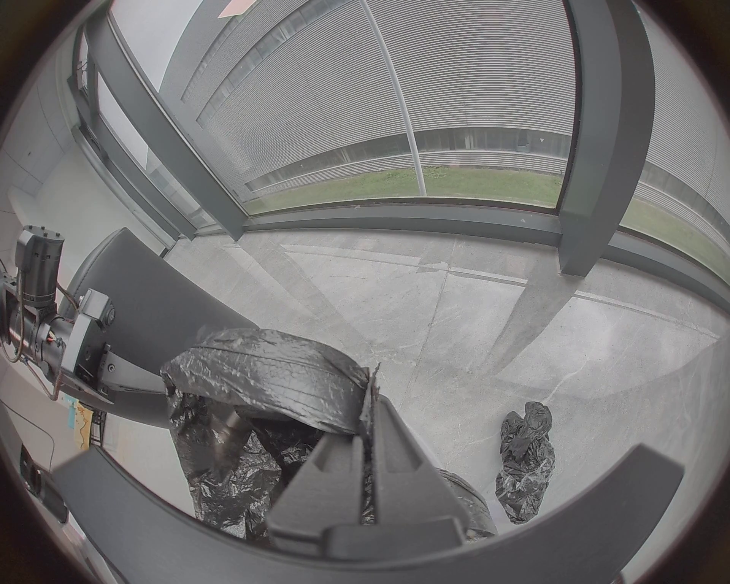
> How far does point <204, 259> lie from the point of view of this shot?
about 114.6 centimeters
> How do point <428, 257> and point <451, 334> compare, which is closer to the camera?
point <451, 334>
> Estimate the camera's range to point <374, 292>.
about 47.5 centimeters
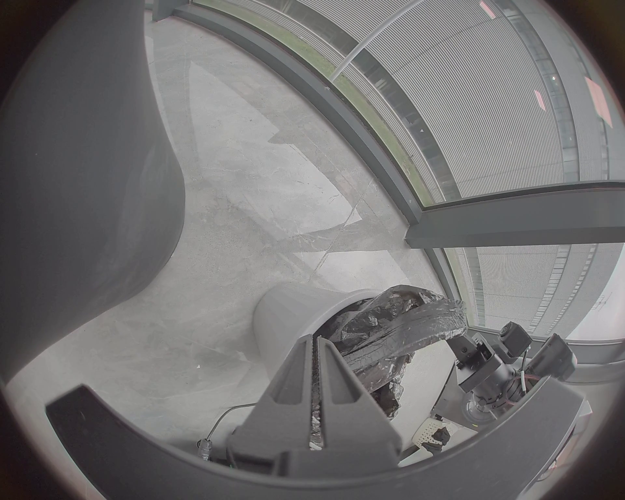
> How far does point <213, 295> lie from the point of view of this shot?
about 31.1 centimeters
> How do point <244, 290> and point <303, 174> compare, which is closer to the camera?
point <244, 290>
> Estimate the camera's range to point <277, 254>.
about 38.0 centimeters
